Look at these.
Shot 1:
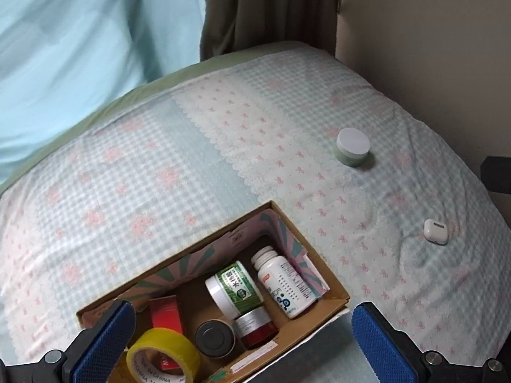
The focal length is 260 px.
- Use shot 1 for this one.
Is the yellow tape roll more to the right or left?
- Left
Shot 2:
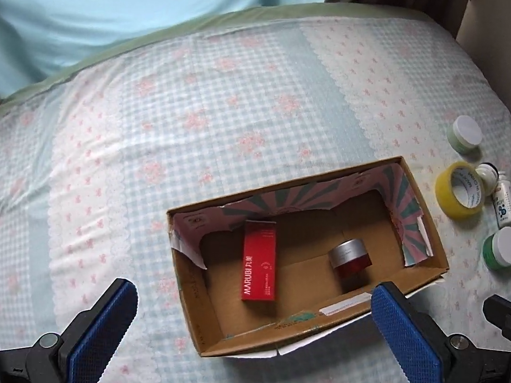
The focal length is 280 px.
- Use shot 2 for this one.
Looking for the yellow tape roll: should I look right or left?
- Right
